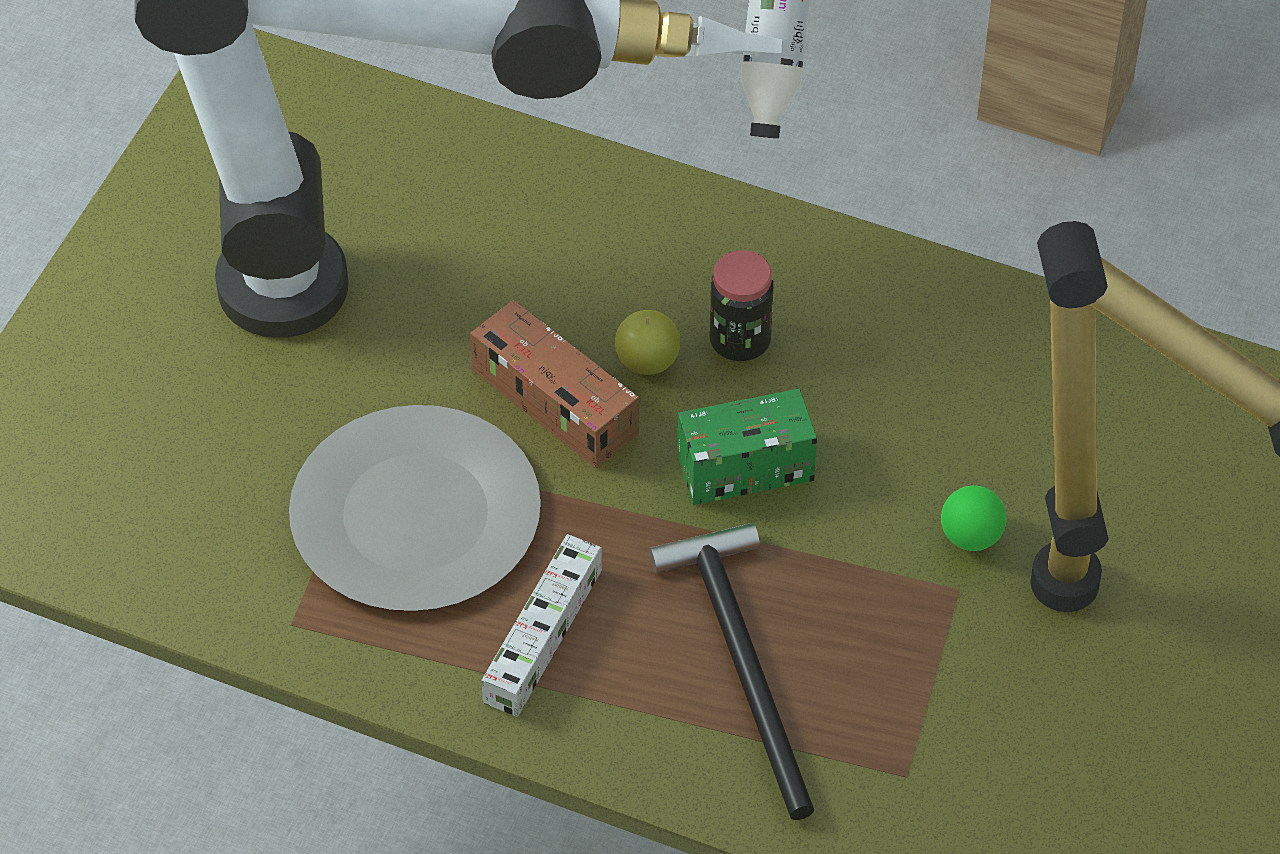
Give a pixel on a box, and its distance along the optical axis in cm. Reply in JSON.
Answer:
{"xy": [541, 625], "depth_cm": 328.9}

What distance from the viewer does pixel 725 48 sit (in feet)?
10.889

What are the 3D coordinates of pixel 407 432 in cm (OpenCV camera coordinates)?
(-24.4, 0.6, 347.2)

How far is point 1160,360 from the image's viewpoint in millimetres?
3542

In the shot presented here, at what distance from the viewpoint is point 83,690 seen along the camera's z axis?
429.9 cm

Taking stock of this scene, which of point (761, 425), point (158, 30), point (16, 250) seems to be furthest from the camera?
point (16, 250)

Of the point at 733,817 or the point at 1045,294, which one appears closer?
the point at 733,817

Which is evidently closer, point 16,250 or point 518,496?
point 518,496

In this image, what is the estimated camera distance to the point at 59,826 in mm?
4179

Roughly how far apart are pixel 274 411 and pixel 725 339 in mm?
484

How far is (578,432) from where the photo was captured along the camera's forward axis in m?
3.436

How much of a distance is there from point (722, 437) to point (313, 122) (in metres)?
0.679

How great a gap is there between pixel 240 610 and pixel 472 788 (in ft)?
3.018

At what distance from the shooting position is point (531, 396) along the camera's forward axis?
3466mm

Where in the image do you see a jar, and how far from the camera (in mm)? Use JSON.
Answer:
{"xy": [741, 305], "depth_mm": 3461}

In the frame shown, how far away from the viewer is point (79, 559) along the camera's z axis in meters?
3.391

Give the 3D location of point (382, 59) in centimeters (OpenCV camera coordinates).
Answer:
(-38.6, -55.0, 495.9)

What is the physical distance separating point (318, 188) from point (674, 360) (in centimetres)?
41.7

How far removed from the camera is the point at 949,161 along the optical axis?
4836mm
